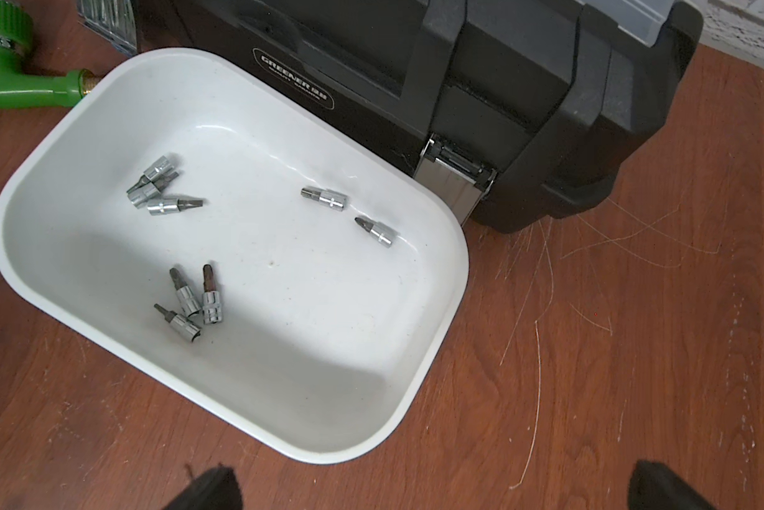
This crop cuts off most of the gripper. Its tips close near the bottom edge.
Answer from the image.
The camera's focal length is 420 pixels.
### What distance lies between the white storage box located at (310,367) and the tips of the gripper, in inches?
The straight-line distance between the gripper tips and the white storage box located at (310,367) is 8.3 inches.

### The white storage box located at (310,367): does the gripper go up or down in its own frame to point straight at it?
For pointing at the white storage box located at (310,367), the required vertical shift in the tool frame is down.

